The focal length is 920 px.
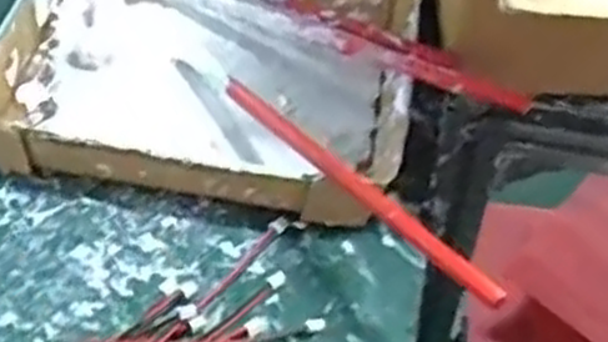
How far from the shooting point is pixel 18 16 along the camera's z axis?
1.806 feet

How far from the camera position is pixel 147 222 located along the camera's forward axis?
49.0 centimetres

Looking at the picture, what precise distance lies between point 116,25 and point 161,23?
1.16 inches

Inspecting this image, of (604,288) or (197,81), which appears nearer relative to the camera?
(197,81)

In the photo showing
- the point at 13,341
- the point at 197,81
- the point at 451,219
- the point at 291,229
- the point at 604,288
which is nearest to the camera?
the point at 13,341

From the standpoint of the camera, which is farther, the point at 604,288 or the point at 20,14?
the point at 604,288

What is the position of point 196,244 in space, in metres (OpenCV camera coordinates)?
(-0.056, 0.038, 0.483)

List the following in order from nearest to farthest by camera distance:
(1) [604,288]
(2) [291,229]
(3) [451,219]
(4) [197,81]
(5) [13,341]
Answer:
(5) [13,341] < (2) [291,229] < (4) [197,81] < (3) [451,219] < (1) [604,288]

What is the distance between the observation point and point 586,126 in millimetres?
570

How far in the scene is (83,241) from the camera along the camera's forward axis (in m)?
0.480

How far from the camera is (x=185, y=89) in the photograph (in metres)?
0.550

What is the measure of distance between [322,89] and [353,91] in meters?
0.019

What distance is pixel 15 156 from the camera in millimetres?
496

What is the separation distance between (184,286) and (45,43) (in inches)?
8.07

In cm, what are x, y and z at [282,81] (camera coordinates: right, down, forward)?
(-1.4, -5.5, 57.2)

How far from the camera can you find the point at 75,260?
0.473 m

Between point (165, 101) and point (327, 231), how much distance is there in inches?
5.21

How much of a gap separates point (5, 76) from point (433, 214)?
307 mm

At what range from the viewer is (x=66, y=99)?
544mm

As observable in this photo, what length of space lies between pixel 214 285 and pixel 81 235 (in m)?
0.077

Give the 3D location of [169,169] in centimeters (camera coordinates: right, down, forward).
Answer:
(-7.1, -0.1, 48.5)

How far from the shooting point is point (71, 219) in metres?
0.489

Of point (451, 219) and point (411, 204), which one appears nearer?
point (411, 204)
